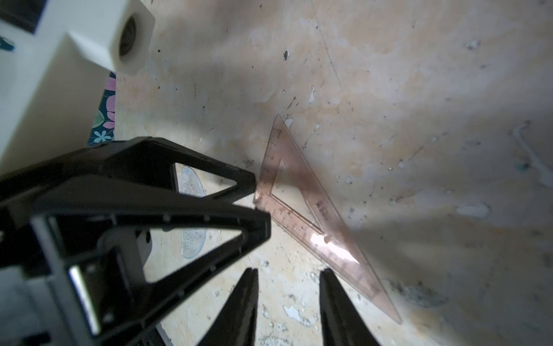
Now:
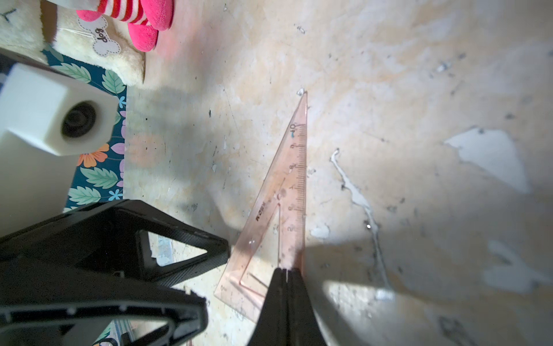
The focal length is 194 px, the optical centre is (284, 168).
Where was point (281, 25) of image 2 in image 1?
out of view
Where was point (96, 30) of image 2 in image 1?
out of view
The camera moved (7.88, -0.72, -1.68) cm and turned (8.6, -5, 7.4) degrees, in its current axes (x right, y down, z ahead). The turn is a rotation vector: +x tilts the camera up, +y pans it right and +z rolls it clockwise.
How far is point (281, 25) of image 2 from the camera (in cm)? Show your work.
Match in image 1: out of view, so can't triangulate
Depth ≈ 10.6 cm
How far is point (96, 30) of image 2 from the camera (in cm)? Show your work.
Match in image 1: out of view, so can't triangulate
Depth ≈ 30.5 cm
